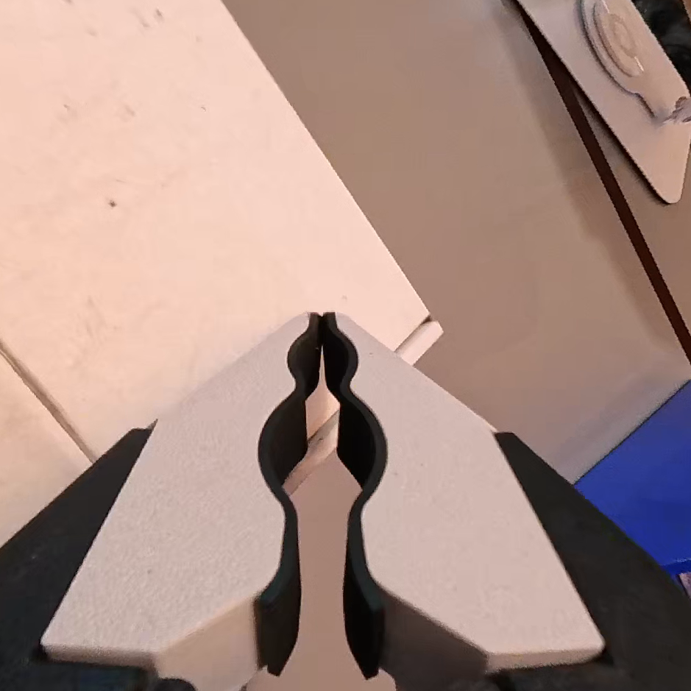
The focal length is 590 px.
Let me know the depth of the point at [230, 608]. [centimeters] Format: JSON Answer: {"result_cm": 6.6}
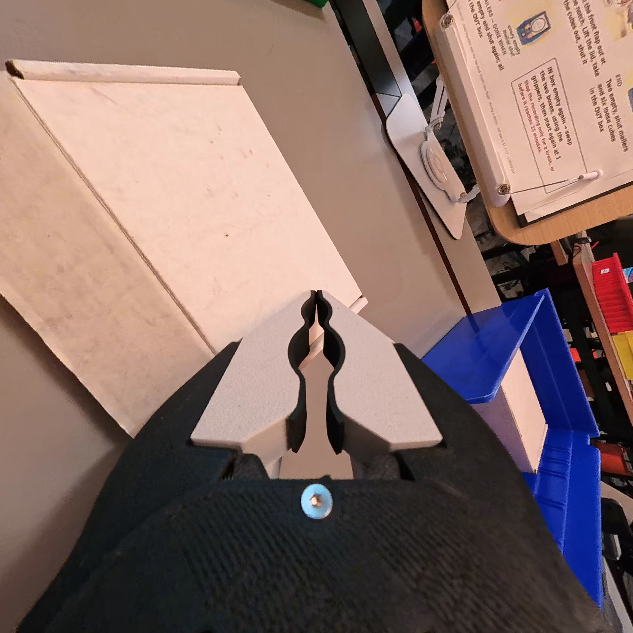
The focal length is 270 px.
Let me know the depth of the point at [215, 512]. [centimeters] Format: JSON Answer: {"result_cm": 4.8}
